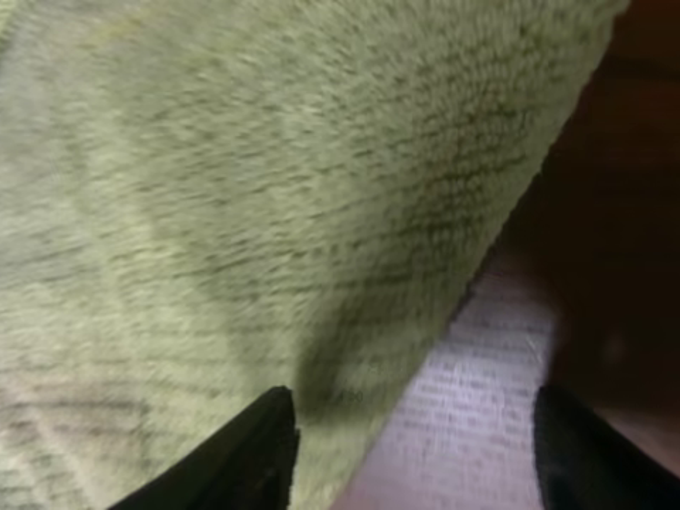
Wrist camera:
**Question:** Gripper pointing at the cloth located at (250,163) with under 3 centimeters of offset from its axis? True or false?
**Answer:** false

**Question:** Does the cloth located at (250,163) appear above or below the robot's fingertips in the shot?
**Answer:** In the shot, the cloth located at (250,163) is above the robot's fingertips.

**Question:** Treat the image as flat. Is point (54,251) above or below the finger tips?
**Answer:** In the image, point (54,251) is above the finger tips.

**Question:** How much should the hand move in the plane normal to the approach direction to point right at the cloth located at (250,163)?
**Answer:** Go 3.8 centimeters left and 4.5 centimeters up.

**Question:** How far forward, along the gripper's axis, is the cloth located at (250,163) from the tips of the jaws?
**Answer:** Around 3.6 centimeters forward.

